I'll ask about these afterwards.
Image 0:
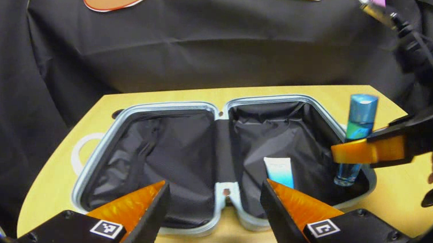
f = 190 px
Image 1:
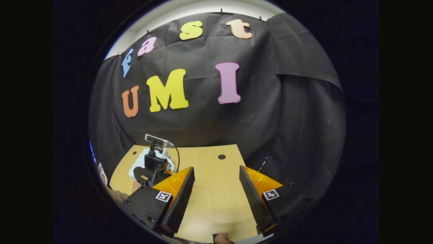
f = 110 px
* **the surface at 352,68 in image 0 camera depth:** 52.2 centimetres.
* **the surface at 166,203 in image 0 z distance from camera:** 12.8 centimetres.
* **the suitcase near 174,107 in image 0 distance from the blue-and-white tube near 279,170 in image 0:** 25.1 centimetres.
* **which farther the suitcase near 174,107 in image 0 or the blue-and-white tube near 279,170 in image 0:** The suitcase.
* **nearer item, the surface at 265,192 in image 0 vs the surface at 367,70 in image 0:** The surface at 265,192 in image 0.
